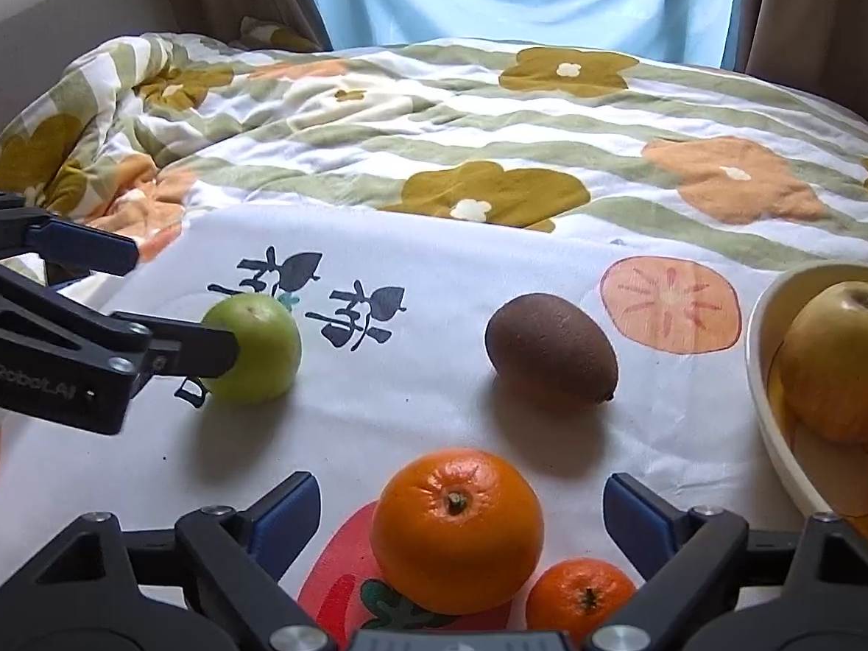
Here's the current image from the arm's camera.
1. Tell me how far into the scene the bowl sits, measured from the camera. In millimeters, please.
~194 millimetres.
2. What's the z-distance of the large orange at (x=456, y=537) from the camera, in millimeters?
~160 millimetres.
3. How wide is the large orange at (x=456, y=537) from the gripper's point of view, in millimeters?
~57 millimetres.
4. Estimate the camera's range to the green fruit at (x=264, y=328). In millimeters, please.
~233 millimetres.
